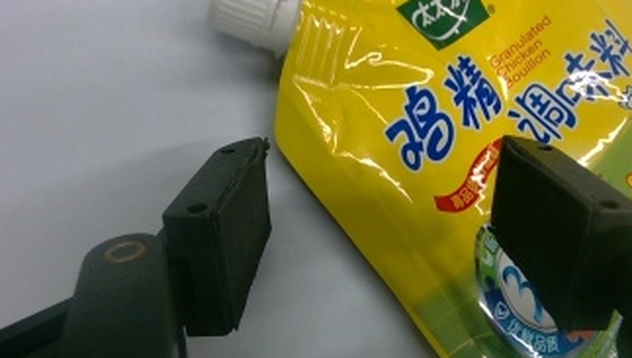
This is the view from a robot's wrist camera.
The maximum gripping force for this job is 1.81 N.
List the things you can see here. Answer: A yellow capped seasoning pouch, a pale surface and two black gripper jaws.
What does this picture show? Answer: A yellow pouch of granulated chicken bouillon with a white cap lies on a pale surface, with the two dark jaws of a gripper in front of it.
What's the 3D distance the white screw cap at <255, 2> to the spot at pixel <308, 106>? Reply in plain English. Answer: About 28 millimeters apart.
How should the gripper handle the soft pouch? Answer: Grip it gently, without squeezing hard.
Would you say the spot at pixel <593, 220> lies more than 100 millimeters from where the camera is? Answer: no
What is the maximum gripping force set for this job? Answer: 1.81 N
